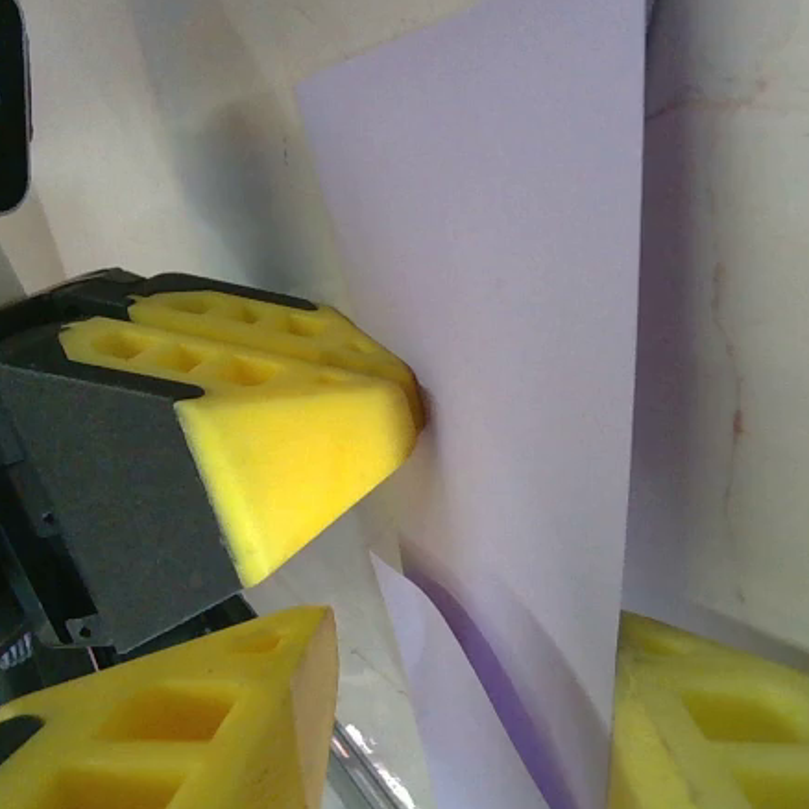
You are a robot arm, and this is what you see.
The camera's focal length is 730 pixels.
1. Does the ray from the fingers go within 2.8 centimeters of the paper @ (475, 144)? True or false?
False
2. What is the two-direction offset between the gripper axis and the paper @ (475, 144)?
Right 0.2 centimeters / up 5.6 centimeters
